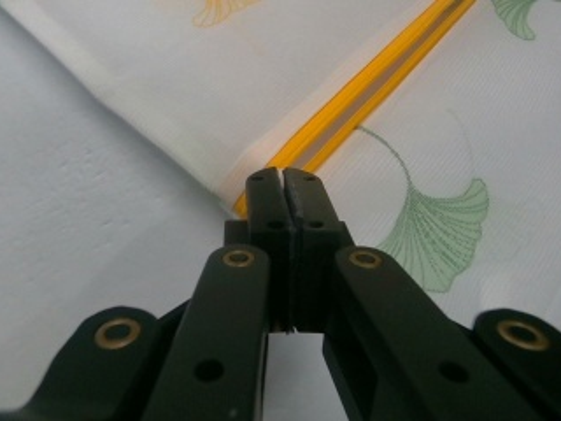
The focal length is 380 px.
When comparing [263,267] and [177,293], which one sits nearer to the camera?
[263,267]

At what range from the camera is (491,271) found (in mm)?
139

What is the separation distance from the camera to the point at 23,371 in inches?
4.06

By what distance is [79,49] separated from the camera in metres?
0.142

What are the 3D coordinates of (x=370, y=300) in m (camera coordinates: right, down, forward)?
(0.015, 0.015, 0.066)

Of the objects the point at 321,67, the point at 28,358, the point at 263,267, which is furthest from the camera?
the point at 321,67

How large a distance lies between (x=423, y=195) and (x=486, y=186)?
27 mm

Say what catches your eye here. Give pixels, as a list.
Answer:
- orange band (372, 83)

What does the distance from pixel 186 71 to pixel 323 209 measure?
0.092m

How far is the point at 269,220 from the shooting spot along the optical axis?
0.283 feet

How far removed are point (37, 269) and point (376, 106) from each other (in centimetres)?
13.5

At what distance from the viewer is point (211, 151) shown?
136 millimetres

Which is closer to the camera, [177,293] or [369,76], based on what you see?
[177,293]

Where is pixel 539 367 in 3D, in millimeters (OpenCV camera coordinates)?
(37, 22, 56)

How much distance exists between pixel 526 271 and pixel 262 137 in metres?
0.107

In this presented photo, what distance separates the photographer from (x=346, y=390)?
72mm

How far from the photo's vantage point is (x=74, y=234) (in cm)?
11.9

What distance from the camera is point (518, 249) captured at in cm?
14.4
